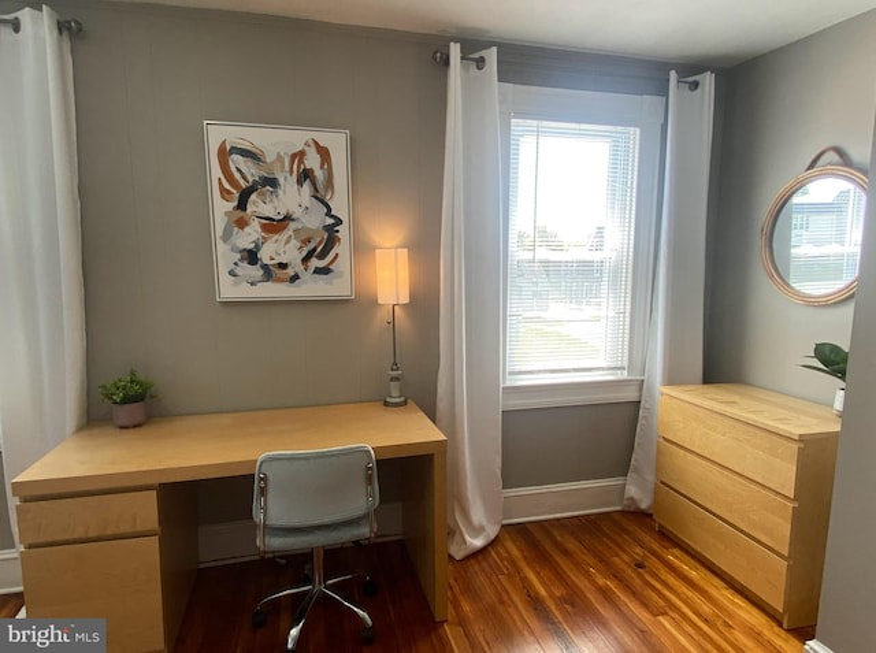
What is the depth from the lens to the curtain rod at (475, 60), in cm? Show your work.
Edges: (432, 56), (485, 64)
Physical size parallel to the image plane ≈ 26.8 cm
Size in the image = √((485 - 432)² + (64 - 56)²) = 54 px
Focal length ≈ 470 px
Depth = focal length × physical size / size in the image = 470 × 26.8 / 54 = 233.3 cm
